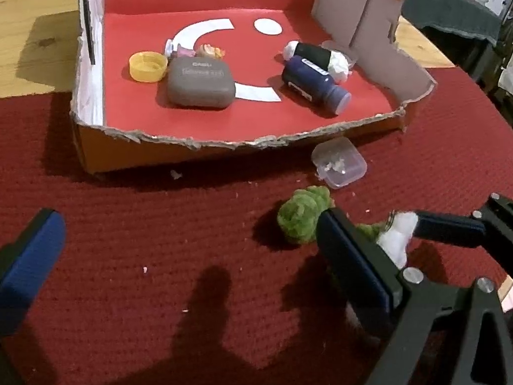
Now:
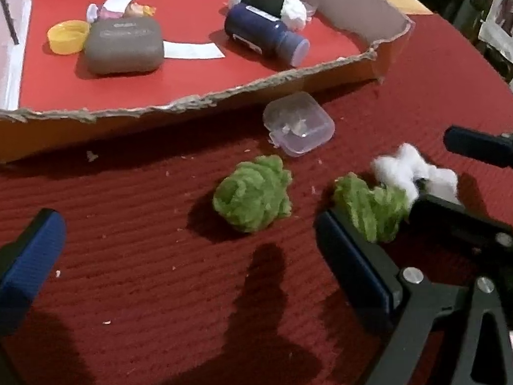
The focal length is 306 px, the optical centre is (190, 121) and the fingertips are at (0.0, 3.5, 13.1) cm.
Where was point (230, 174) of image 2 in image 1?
[290, 198]
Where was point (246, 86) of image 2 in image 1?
[310, 133]
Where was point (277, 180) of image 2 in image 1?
[325, 205]
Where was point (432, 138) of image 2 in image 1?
[443, 182]
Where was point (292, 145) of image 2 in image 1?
[333, 180]
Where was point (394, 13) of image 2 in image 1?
[421, 73]
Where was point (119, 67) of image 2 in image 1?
[198, 102]
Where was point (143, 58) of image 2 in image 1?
[219, 96]
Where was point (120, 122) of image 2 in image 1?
[216, 151]
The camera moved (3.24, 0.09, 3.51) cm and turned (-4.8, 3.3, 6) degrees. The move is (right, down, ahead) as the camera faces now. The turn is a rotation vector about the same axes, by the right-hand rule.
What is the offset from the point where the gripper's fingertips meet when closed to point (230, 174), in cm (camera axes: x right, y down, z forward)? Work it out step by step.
Same point in image 1: (290, 198)
Lens distortion: too large to triangulate
Depth ≈ 12.9 cm
Right of the camera = (x − centre x) × depth / focal length = (230 − 190) × 12.9 / 306 = 1.7 cm
Down from the camera = (y − centre y) × depth / focal length = (174 − 121) × 12.9 / 306 = 2.2 cm
From the fingertips = (right, down, depth) − fingertips = (1.7, 2.2, 12.9) − (0.0, 3.5, 13.1) = (1.7, -1.3, -0.2) cm
Between the fingers? maybe
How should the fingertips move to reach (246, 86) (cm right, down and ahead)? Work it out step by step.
Same point in image 1: (310, 133)
Lens distortion: too large to triangulate
Depth ≈ 12.5 cm
Right of the camera = (x − centre x) × depth / focal length = (246 − 190) × 12.5 / 306 = 2.3 cm
Down from the camera = (y − centre y) × depth / focal length = (86 − 121) × 12.5 / 306 = -1.4 cm
From the fingertips = (right, down, depth) − fingertips = (2.3, -1.4, 12.5) − (0.0, 3.5, 13.1) = (2.3, -4.9, -0.6) cm
Between the fingers? no
